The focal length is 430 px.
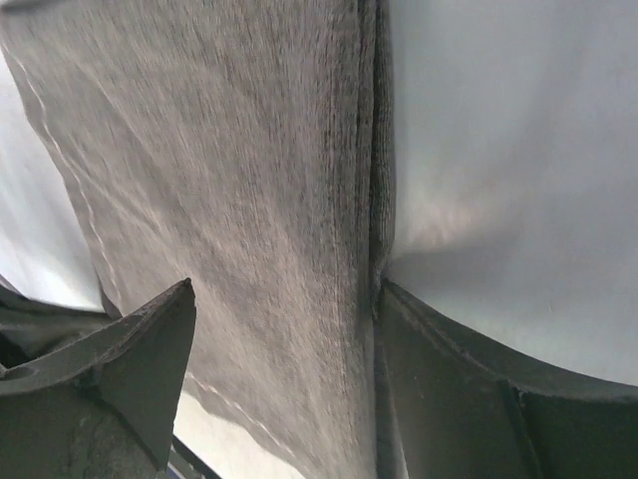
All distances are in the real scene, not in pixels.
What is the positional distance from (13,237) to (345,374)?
18.38 inches

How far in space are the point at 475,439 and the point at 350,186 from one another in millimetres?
81

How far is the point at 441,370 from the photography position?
9.1 centimetres

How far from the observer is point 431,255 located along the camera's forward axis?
13.4 centimetres

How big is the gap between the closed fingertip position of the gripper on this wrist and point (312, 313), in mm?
27

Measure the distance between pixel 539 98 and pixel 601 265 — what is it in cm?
4.2

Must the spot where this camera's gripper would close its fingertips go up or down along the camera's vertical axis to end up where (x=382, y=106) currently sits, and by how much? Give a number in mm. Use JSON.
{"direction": "up", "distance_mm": 54}

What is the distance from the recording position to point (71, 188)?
272 mm

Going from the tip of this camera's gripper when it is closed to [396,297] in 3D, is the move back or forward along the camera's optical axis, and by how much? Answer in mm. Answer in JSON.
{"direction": "back", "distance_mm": 20}

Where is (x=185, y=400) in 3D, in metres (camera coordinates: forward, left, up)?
(0.332, 0.105, -0.127)

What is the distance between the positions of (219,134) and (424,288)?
0.311 feet

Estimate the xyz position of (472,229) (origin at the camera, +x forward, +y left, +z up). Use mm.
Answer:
(122, -42, 3)

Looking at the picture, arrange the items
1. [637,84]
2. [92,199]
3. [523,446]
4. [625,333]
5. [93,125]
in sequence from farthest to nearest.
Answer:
[92,199] → [93,125] → [625,333] → [637,84] → [523,446]

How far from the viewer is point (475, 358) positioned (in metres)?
0.084

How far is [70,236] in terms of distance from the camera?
0.335 meters

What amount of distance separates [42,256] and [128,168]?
0.909ft

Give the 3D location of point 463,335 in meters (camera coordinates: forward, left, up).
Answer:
(0.097, -0.032, -0.021)

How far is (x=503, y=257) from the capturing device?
0.120m

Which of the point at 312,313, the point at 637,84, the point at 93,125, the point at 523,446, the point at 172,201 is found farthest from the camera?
the point at 93,125

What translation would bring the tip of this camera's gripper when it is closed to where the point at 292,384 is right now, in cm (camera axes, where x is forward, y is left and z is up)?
(5.4, 0.1, -5.2)

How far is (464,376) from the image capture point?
0.079 m

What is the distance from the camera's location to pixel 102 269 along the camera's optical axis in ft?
0.974

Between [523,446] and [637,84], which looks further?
[637,84]

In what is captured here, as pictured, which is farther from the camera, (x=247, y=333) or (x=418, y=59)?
(x=247, y=333)

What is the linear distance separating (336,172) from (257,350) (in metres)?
0.112

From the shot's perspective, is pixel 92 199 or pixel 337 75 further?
pixel 92 199

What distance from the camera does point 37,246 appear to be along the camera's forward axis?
41.6cm
